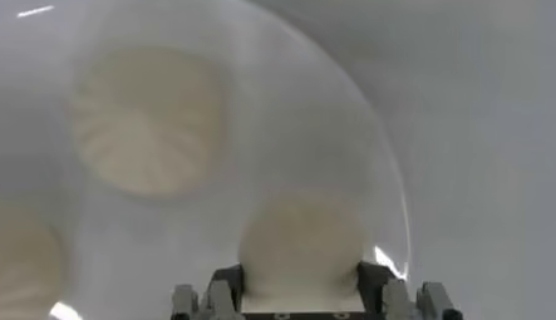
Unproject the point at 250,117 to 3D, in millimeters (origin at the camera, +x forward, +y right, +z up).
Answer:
(237, -16, 24)

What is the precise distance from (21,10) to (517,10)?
30.4cm

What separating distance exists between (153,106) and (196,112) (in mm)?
23

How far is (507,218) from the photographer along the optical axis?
285 mm

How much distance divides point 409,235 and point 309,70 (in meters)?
0.12

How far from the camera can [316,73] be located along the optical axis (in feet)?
0.76

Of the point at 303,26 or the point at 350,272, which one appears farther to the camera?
the point at 303,26

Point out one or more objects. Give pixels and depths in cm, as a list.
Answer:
- plate [293,62]: 23.1 cm

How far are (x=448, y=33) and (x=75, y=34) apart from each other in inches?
8.87

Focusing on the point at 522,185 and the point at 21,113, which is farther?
the point at 522,185

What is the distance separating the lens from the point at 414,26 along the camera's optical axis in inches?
10.62

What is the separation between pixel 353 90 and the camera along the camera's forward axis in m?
0.24

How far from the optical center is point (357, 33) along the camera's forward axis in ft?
0.86

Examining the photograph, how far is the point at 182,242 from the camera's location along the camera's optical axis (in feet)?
0.76

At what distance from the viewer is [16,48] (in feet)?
0.68

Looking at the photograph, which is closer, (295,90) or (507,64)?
(295,90)

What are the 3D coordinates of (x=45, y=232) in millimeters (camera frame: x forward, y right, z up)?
(217, -123, -38)

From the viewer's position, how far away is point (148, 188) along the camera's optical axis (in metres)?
0.23
